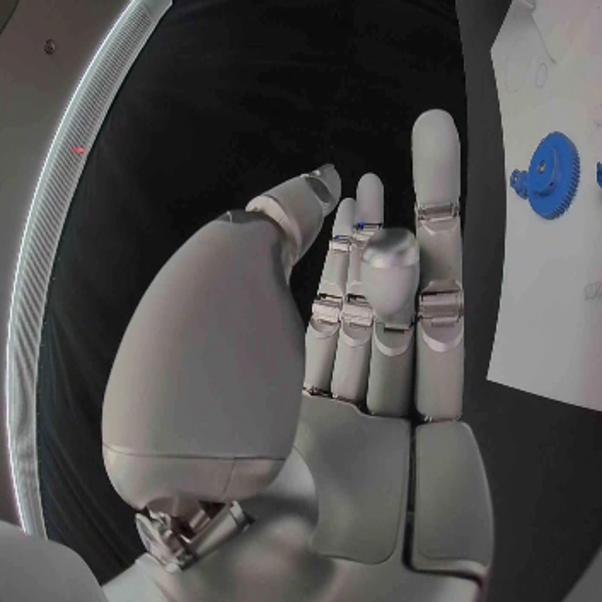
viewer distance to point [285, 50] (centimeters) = 58.4
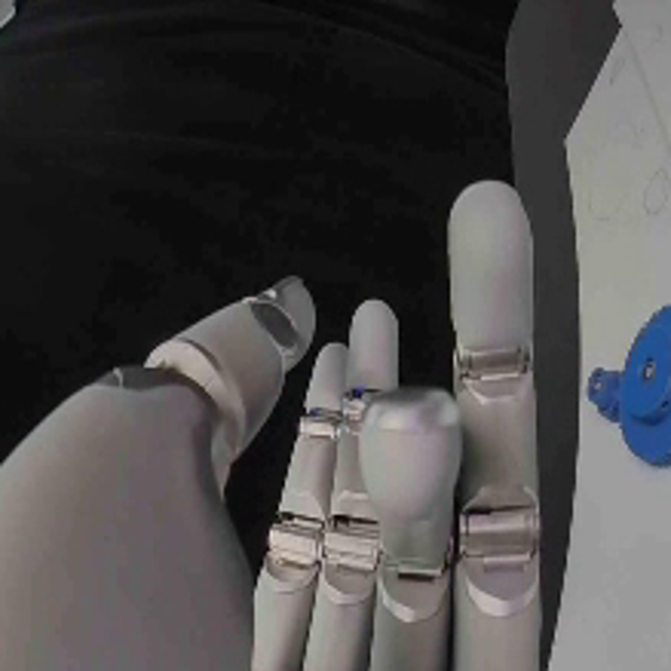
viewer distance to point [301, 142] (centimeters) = 73.2
